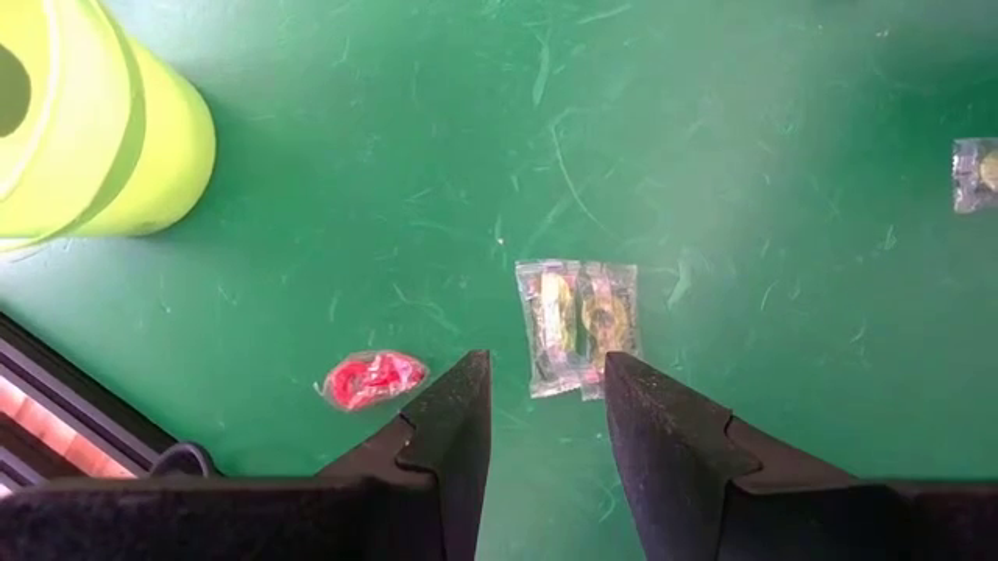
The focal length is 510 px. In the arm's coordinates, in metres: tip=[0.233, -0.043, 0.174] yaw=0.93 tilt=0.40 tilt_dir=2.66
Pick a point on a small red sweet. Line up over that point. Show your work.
Small red sweet: at (371, 379)
Going straight down, the gripper lands at: (544, 333)
Gap right in the image ≈ -0.098 m
Gap up in the image ≈ -0.026 m
Image right, in the arm's axes = (cos(yaw), sin(yaw)) = (cos(0.93), sin(0.93)) = (0.598, 0.802)
Image up, in the arm's axes = (-sin(yaw), cos(yaw)) = (-0.802, 0.598)
Move = gap right * image right + gap up * image up = -0.098 * (0.598, 0.802) + (-0.026) * (-0.802, 0.598) = (-0.038, -0.094) m
Goal = tip + move = (0.233, -0.043) + (-0.038, -0.094) = (0.195, -0.137) m
Distance to move = sqrt((-0.038)^2 + (-0.094)^2) = 0.101 m
Lined up to begin with (within 0.02 m)? 0.101 >= 0.02, so no
